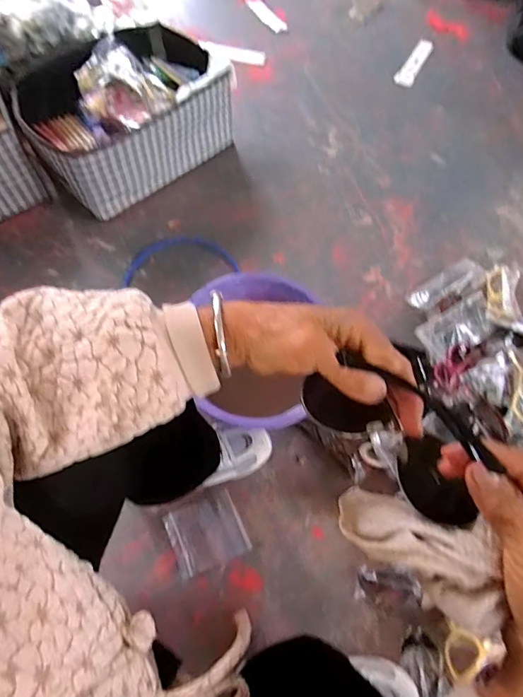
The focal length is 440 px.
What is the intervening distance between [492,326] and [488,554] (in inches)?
30.27

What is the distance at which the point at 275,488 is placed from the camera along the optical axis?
2.504 ft

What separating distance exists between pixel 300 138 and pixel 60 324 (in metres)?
1.090

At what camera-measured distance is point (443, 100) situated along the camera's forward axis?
1333 mm

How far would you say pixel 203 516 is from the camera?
0.736 meters

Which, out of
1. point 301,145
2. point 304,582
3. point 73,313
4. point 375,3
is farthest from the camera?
point 375,3

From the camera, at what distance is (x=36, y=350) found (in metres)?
0.289

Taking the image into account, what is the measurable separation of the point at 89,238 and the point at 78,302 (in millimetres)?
832

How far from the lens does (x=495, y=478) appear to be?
0.752 feet

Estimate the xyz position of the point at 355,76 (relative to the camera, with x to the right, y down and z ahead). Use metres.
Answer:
(0.293, -0.849, 1.375)

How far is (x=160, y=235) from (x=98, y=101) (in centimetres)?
36.6

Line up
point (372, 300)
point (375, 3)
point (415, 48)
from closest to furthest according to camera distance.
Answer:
point (372, 300) → point (415, 48) → point (375, 3)

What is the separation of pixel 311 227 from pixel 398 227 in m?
0.209

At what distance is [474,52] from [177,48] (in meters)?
1.021

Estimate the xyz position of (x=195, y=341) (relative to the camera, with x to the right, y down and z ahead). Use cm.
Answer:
(-4.4, -0.5, 29.6)

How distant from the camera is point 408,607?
67.0cm

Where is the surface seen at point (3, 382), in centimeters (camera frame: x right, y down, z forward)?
(-15.3, 2.0, 26.1)

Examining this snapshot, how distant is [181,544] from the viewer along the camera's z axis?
70.3cm

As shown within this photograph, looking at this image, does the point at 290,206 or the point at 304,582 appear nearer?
the point at 304,582

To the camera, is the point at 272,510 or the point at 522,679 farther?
the point at 272,510

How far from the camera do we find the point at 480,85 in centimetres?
136.3

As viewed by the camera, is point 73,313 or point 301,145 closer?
point 73,313

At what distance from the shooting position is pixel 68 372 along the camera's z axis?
0.276 metres
